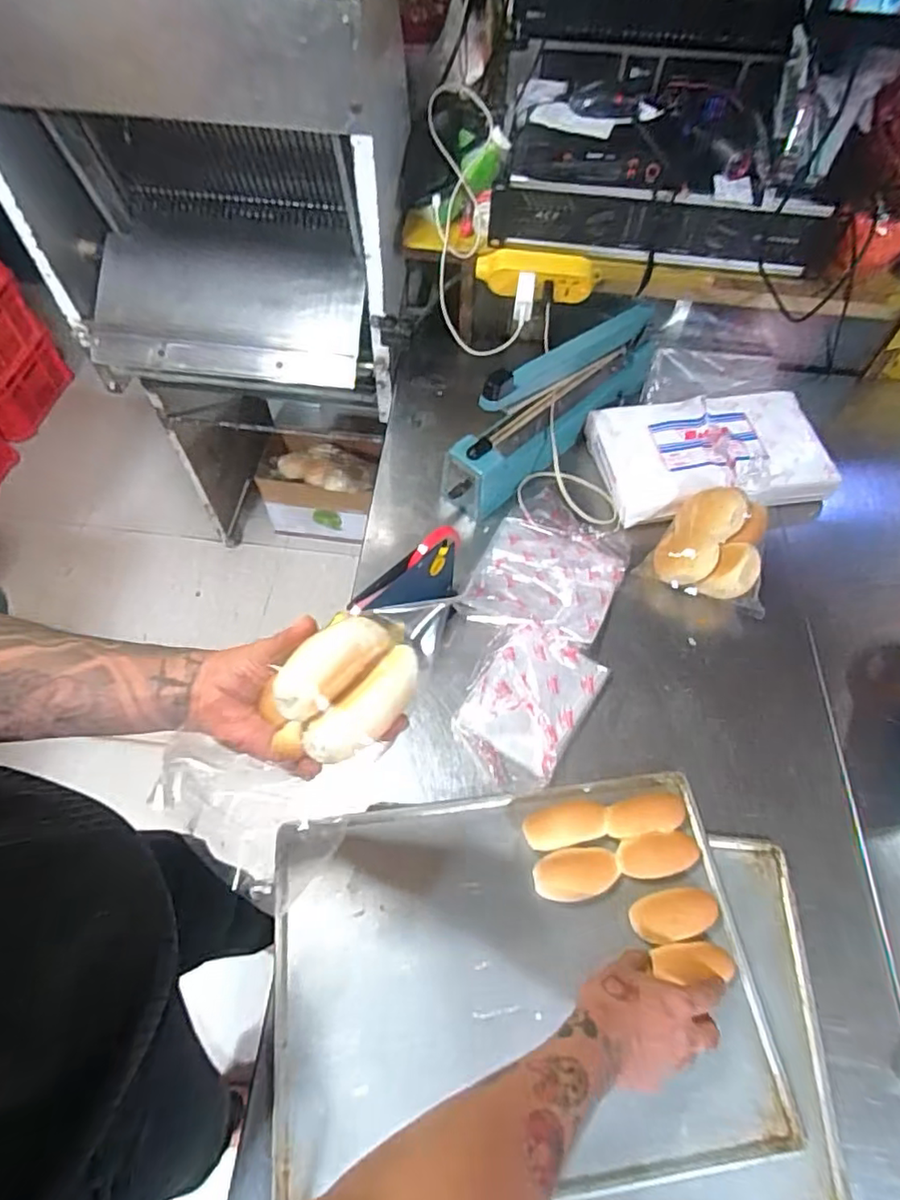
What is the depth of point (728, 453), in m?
0.869
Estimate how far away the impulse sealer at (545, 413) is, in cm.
89.9
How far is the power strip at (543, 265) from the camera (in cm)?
89.8
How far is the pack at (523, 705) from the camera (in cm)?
71.8
